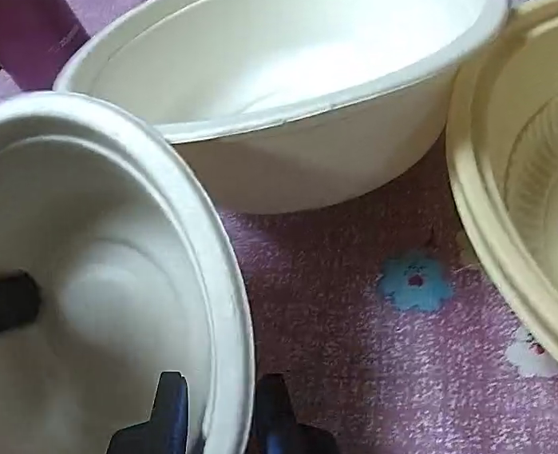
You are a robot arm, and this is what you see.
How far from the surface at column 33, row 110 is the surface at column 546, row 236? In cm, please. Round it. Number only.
15
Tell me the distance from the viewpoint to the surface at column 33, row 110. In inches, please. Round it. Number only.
4
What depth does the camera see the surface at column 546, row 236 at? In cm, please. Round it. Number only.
14
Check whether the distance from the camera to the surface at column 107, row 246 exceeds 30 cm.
no
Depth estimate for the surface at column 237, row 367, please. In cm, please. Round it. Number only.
9
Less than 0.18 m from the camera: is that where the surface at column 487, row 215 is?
yes
